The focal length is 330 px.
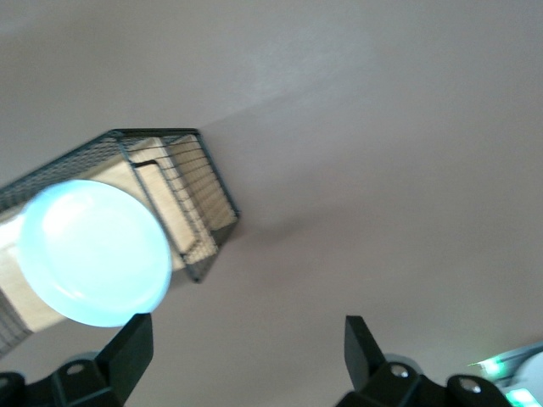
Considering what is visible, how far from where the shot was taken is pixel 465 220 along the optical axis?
20.75 inches

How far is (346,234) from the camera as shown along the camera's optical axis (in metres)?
0.547

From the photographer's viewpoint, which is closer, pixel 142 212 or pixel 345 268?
pixel 142 212

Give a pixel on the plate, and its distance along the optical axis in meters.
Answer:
[95, 252], 0.399 meters

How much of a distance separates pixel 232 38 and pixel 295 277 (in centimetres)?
39.6

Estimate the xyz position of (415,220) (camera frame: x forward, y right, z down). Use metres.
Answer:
(0.533, 0.230, 0.026)

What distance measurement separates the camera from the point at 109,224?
38.7 cm

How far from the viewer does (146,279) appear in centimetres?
39.8

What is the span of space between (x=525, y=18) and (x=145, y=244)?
0.590 m

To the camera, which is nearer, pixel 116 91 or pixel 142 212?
pixel 142 212

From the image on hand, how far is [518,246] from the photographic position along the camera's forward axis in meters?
0.532

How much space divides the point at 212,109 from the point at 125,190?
0.199 m

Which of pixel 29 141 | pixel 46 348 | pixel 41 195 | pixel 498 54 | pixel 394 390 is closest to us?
pixel 394 390

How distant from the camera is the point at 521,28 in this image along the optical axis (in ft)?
1.494

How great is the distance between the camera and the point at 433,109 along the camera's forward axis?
48.9cm

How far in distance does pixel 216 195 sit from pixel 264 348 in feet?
1.007

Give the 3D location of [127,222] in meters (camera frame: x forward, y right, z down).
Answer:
(0.384, -0.172, 0.021)

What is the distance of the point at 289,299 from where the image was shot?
0.583 metres
